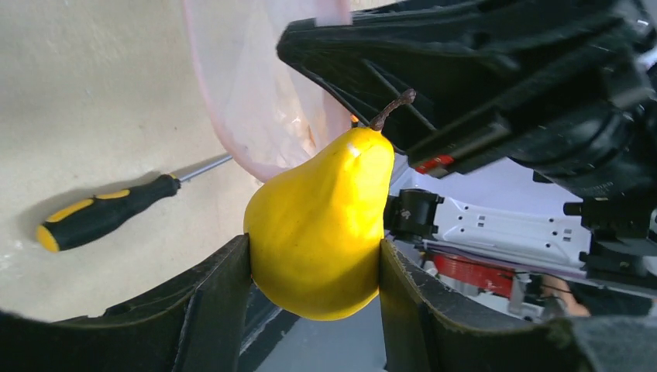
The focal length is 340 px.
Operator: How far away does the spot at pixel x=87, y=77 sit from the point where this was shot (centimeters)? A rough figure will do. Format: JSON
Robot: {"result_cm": 24}
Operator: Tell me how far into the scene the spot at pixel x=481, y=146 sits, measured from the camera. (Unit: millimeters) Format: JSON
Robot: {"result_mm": 150}
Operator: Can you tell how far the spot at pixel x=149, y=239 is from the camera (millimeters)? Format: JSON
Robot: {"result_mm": 296}
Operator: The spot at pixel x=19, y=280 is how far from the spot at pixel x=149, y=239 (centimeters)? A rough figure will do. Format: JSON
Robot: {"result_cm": 9}
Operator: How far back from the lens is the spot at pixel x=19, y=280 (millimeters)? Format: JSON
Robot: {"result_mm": 224}
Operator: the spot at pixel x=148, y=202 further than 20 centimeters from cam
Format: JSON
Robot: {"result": true}
